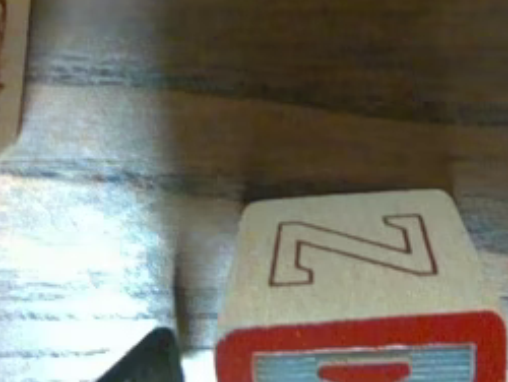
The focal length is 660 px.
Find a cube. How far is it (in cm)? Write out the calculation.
Location: (362, 328)
Opposite edges: (218, 349), (504, 349)
Span in pixels = 504 − 218 = 286 px
Actual span ≈ 2.9 cm
Depth = focal length × actual span ÷ span in pixels = 660 × 2.9 ÷ 286 = 6.7 cm
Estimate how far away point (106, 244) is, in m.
0.10
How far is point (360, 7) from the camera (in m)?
0.09
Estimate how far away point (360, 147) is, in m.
0.09
